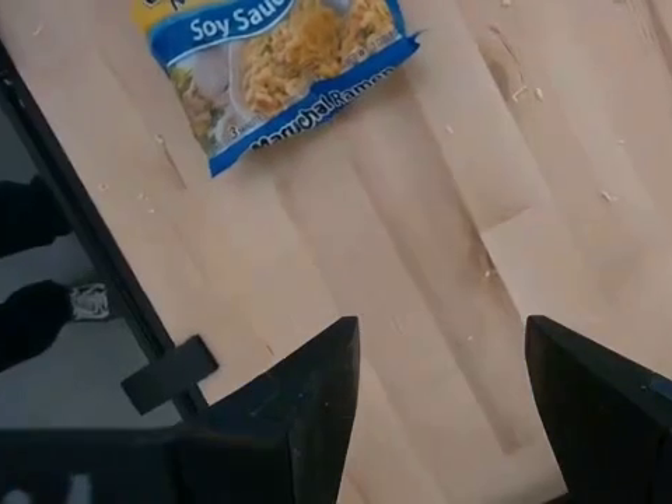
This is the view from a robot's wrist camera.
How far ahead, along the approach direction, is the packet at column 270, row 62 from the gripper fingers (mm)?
158 mm.

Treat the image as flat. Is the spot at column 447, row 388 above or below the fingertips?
The spot at column 447, row 388 appears below the fingertips in the image.

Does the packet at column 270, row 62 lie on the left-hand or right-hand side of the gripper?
Left, I think.

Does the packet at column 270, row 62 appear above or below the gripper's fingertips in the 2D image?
The packet at column 270, row 62 appears above the gripper's fingertips in the 2D image.

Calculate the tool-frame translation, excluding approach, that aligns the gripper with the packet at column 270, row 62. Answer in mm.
It's 80 mm left and 67 mm up.

